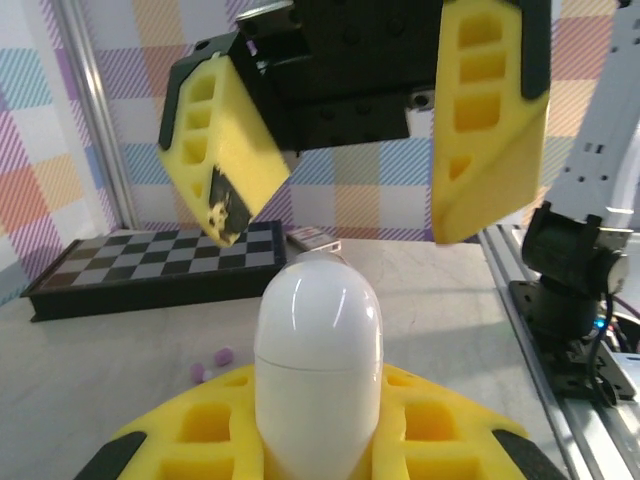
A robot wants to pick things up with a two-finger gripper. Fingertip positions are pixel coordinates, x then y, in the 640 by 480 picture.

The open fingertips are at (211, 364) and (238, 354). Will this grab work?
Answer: Yes

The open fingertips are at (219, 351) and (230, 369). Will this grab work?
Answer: Yes

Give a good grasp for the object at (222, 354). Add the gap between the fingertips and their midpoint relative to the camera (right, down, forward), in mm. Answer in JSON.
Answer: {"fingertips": [[214, 348], [236, 372]], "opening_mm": 53, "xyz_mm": [-100, 133, 440]}

